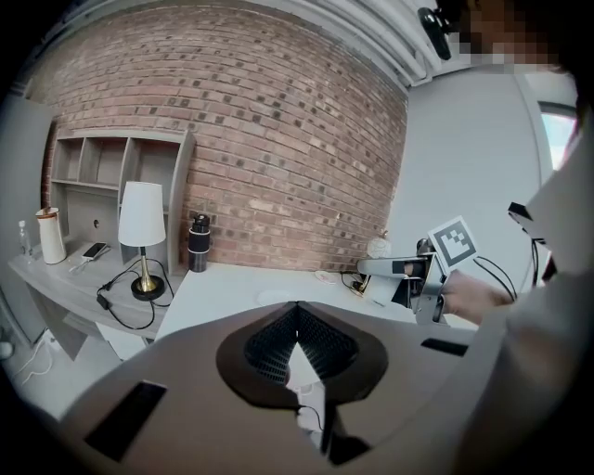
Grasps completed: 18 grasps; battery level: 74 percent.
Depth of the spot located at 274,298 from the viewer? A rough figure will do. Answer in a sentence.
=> That's 56 cm.
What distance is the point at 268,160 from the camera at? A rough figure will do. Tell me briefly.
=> Roughly 64 cm.
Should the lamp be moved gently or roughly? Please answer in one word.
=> Gently
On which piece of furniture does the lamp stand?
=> On the grey desk
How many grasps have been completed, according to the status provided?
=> According to the status, 18 grasps have been completed.
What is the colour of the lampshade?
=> White
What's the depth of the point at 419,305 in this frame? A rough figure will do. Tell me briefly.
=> About 16 cm.
